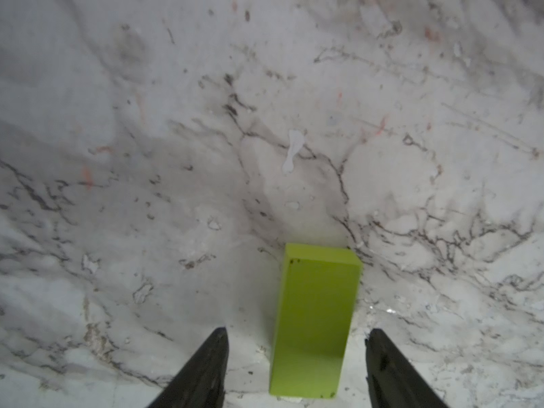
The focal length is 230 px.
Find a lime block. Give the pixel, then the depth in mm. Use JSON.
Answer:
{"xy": [313, 318], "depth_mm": 88}

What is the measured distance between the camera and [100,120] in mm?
95

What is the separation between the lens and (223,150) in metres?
0.095

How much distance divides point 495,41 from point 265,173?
0.104 m

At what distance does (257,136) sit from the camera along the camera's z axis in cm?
9.4

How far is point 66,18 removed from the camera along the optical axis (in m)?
0.089

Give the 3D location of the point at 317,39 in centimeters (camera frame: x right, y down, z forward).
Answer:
(1.8, -5.8, 8.6)

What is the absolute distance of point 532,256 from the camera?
9.8 cm

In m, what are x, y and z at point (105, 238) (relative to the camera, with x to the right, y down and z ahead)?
(-0.069, 0.014, 0.104)

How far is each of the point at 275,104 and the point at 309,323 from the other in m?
0.082

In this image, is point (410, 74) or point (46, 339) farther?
point (46, 339)

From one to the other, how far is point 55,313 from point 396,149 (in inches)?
6.42

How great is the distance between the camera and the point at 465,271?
0.101 metres

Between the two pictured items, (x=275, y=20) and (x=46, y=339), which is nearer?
(x=275, y=20)

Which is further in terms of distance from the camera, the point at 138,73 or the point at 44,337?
the point at 44,337

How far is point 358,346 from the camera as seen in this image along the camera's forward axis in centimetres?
11.0

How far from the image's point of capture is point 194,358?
0.254 feet

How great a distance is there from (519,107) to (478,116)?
1.8 centimetres
